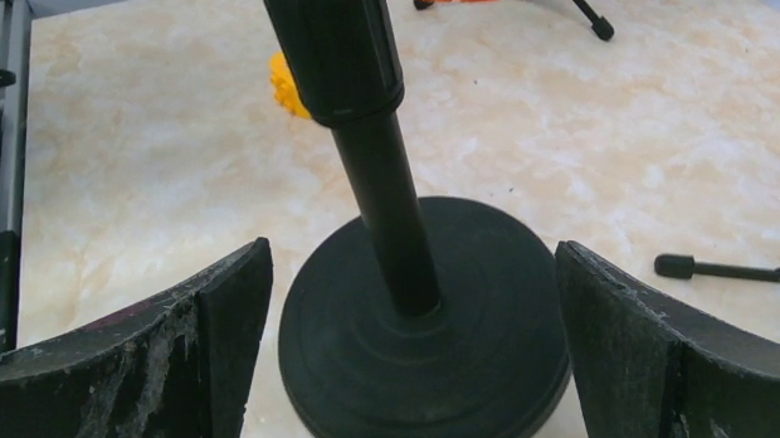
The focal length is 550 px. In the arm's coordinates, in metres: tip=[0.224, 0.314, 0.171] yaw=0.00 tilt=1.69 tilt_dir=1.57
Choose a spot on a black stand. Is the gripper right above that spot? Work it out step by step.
Black stand: at (391, 209)
Spot straight below the gripper: (413, 293)
Offset right in the image: about -0.006 m
Offset up in the image: about 0.004 m
Image right, in the arm's axes = (cos(yaw), sin(yaw)) = (cos(0.00), sin(0.00)) = (1.000, 0.000)
Image up, in the arm's axes = (-sin(yaw), cos(yaw)) = (0.000, 1.000)
Move = offset right * image right + offset up * image up = -0.006 * (1.000, 0.000) + 0.004 * (0.000, 1.000) = (-0.006, 0.004) m
Goal = tip + move = (0.224, 0.314) + (-0.006, 0.004) = (0.218, 0.318) m
Length of the move = sqrt((-0.006)^2 + 0.004^2) = 0.007 m
Lined up (within 0.02 m)? 0.007 < 0.02, so yes
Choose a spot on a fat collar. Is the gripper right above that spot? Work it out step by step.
Fat collar: at (328, 14)
Spot straight below the gripper: (413, 293)
Offset right in the image: about -0.017 m
Offset up in the image: about 0.003 m
Image right, in the arm's axes = (cos(yaw), sin(yaw)) = (cos(0.00), sin(0.00)) = (1.000, 0.000)
Image up, in the arm's axes = (-sin(yaw), cos(yaw)) = (0.000, 1.000)
Move = offset right * image right + offset up * image up = -0.017 * (1.000, 0.000) + 0.003 * (0.000, 1.000) = (-0.017, 0.003) m
Goal = tip + move = (0.224, 0.314) + (-0.017, 0.003) = (0.207, 0.317) m
Length of the move = sqrt((-0.017)^2 + 0.003^2) = 0.017 m
Lined up (within 0.02 m)? 0.017 < 0.02, so yes
